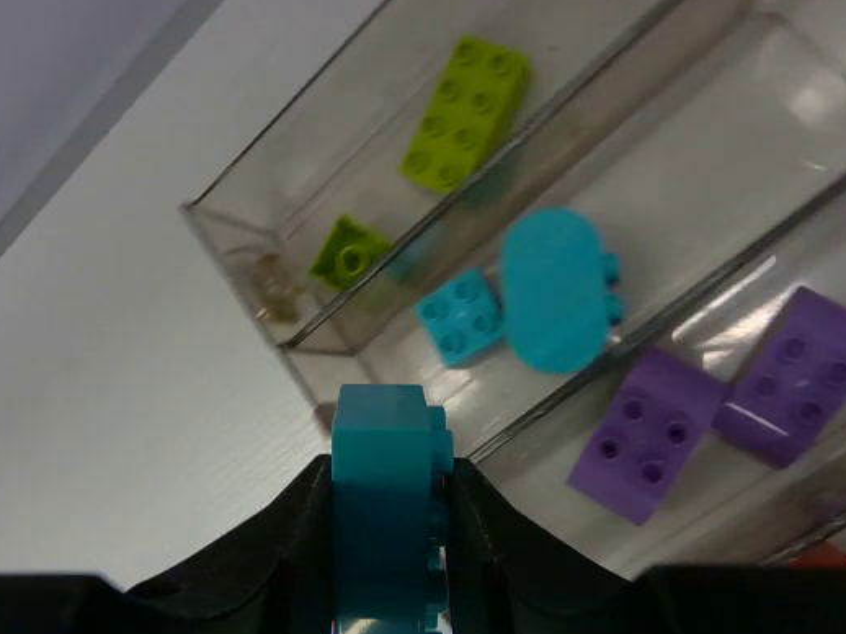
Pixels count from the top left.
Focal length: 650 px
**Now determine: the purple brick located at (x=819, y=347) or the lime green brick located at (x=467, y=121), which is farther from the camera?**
the lime green brick

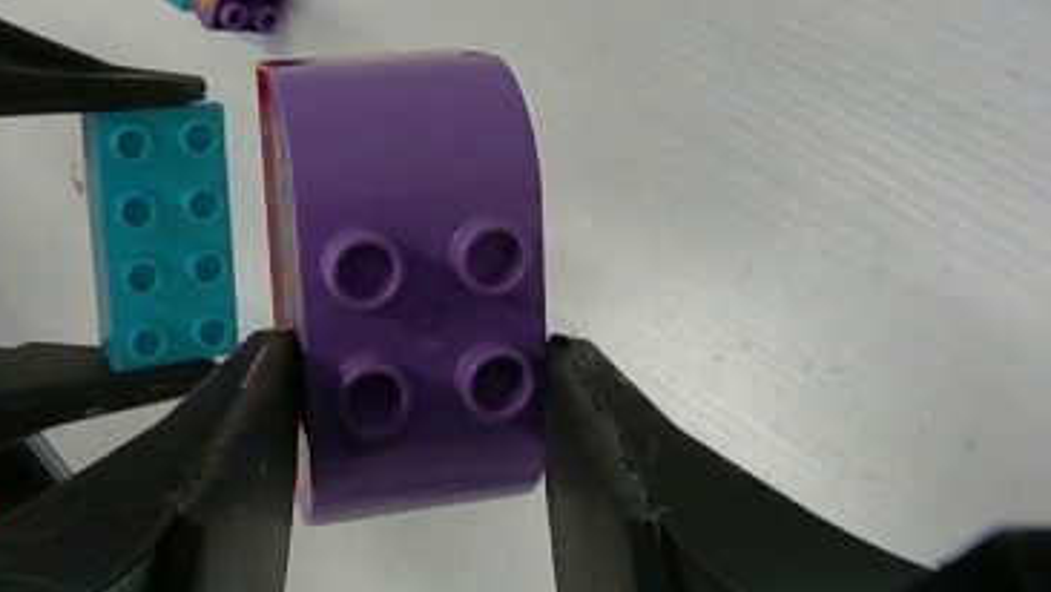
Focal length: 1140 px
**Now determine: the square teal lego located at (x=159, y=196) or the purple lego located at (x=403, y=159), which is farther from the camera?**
the square teal lego

